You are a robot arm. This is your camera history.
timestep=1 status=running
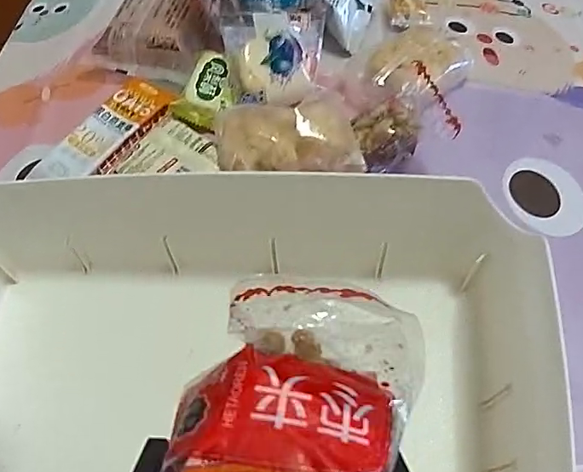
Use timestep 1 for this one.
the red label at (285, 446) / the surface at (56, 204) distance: 212 mm.
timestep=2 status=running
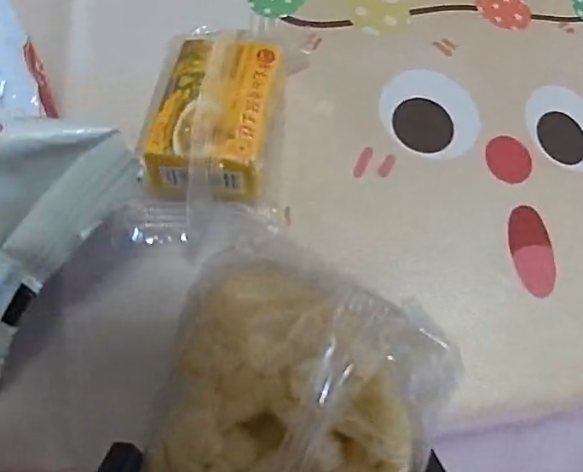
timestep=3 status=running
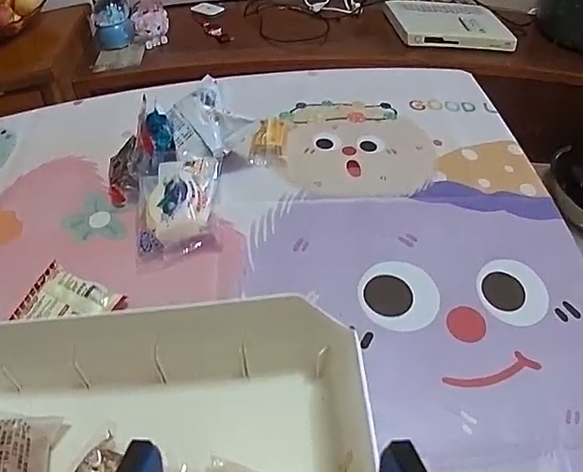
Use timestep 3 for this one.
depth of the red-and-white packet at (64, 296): 394 mm.
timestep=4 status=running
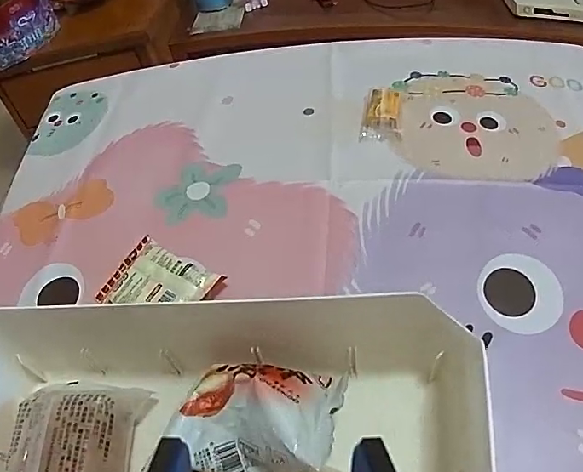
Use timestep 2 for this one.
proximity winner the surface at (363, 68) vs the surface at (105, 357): The surface at (105, 357).
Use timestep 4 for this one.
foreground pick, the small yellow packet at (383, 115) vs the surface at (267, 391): The surface at (267, 391).
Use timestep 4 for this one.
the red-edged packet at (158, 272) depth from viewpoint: 387 mm.
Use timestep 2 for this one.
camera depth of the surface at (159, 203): 138 mm.
